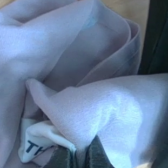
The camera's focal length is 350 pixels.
* **camera-to-underwear at (56, 56) distance:** 17.0 cm.
* **the point at (103, 60) z-depth:** 18.5 cm.
* **true distance the underwear at (56, 56) to the point at (104, 158):** 6.8 cm.
* **the point at (145, 63) z distance from camera:** 17.1 cm.
* **the point at (104, 158) vs the point at (13, 97) closest:** The point at (104, 158).
* **range delta the point at (90, 36) minus the point at (20, 86):** 2.5 cm.
